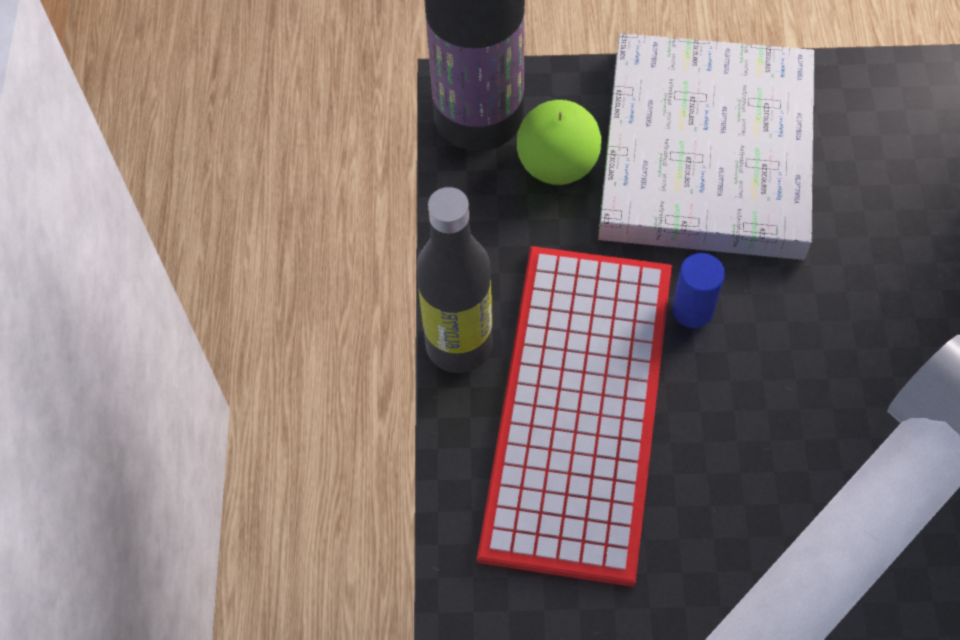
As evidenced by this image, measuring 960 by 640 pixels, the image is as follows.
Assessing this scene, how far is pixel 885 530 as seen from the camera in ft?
2.124

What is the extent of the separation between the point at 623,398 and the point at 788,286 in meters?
0.196

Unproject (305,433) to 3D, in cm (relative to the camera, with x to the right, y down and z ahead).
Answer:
(-27.7, 18.0, 211.7)

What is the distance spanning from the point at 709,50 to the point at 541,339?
1.153 ft

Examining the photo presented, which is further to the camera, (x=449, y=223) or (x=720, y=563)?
(x=720, y=563)

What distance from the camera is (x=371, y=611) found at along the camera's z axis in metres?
1.982

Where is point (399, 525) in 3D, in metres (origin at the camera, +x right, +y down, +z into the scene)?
(-0.123, 0.315, 2.043)

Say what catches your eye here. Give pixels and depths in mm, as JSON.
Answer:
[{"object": "cylinder", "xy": [697, 290], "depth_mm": 1139}, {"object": "keyboard", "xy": [578, 418], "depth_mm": 1146}]

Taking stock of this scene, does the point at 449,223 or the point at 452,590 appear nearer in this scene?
the point at 449,223

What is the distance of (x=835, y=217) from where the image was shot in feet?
4.101

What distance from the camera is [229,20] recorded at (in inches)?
98.80

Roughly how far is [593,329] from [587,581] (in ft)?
0.737

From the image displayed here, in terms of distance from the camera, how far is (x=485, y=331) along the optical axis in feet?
3.740

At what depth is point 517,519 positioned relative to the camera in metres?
1.105

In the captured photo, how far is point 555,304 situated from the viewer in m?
1.194

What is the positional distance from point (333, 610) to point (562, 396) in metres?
0.954

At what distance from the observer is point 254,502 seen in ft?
6.774

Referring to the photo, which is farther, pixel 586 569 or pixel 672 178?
pixel 672 178
